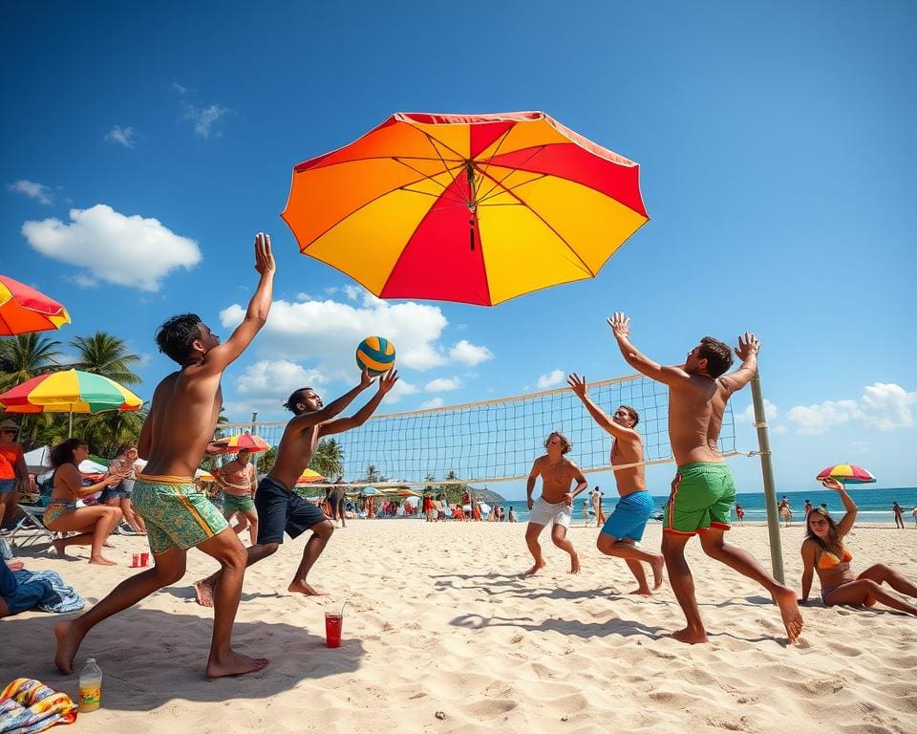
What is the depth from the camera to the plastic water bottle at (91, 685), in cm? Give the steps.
Edges: (92, 657), (88, 712)
Physical size across the line of sight ≈ 21.9 cm
Size in the image = √((92 − 88)² + (712 − 657)²) = 55 px
Focal length ≈ 550 px
Distance = focal length × physical size ÷ size in the image = 550 × 21.9 ÷ 55 = 219.0 cm
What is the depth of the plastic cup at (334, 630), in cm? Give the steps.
Edges: (333, 612), (333, 648)
Physical size across the line of sight ≈ 20.2 cm
Size in the image = 648 − 612 = 36 px
Distance = focal length × physical size ÷ size in the image = 550 × 20.2 ÷ 36 = 308.6 cm
